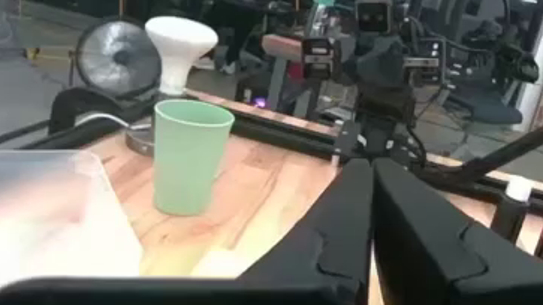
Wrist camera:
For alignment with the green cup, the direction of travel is left.
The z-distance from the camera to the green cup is 19.5 in.
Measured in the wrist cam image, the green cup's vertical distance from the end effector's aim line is 7.6 in down.
